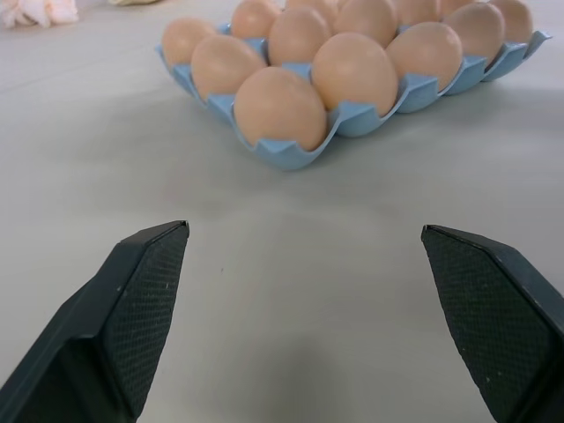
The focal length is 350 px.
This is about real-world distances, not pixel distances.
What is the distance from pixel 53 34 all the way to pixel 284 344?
17.12 inches

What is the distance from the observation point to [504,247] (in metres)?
0.076

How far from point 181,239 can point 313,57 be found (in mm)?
149

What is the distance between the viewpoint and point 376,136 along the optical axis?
8.19 inches

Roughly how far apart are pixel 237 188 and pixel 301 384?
0.103 meters

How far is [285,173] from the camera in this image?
18.7cm

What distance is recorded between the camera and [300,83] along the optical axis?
16.0 cm

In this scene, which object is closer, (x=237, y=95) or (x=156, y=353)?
(x=156, y=353)

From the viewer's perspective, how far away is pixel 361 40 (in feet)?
0.562

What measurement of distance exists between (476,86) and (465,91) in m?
0.013

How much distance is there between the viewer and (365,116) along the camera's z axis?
0.556 feet

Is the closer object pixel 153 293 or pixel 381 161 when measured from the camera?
pixel 153 293

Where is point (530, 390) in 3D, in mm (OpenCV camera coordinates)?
(44, 32, 61)

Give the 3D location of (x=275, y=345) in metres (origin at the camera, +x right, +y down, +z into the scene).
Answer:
(-0.002, 0.044, 0.116)

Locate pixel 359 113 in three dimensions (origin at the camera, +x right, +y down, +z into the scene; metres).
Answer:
(0.037, -0.047, 0.165)

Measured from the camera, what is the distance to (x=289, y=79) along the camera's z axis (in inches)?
6.20

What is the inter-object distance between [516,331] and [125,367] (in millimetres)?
73

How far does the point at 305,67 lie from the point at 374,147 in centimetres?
5.9

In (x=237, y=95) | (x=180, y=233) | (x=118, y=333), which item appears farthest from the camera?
(x=237, y=95)

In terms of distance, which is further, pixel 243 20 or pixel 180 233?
pixel 243 20

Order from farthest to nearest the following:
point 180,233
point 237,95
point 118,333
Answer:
point 237,95
point 180,233
point 118,333

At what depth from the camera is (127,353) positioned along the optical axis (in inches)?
2.50

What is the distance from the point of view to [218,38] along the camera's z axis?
18.3 centimetres
